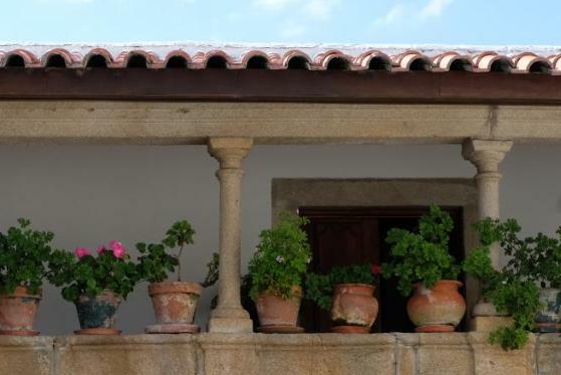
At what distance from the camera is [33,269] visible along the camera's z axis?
7.40m

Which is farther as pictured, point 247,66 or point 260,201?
point 260,201

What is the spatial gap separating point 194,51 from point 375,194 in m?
1.38

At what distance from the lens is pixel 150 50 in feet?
25.0

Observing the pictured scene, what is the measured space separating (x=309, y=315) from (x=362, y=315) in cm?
138

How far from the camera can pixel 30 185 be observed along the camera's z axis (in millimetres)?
8966

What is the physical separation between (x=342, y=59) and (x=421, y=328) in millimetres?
1436

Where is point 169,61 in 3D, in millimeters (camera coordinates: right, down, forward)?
(-545, -611, 7318)

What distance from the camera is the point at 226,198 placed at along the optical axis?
301 inches

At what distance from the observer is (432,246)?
297 inches

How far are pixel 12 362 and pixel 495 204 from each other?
2.59 meters

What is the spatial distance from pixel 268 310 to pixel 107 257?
858 mm

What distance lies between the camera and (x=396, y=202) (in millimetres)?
9032

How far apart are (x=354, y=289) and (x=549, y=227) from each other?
6.63 ft

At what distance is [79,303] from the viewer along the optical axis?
7524 millimetres

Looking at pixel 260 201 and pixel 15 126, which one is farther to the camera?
pixel 260 201

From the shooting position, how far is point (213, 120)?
25.1 feet

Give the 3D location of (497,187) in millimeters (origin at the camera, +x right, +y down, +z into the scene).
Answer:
(1115, 2, 7765)

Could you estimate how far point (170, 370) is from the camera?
290 inches

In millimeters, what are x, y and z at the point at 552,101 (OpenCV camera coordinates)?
(1374, -433, 7668)

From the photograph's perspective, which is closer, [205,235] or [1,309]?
[1,309]
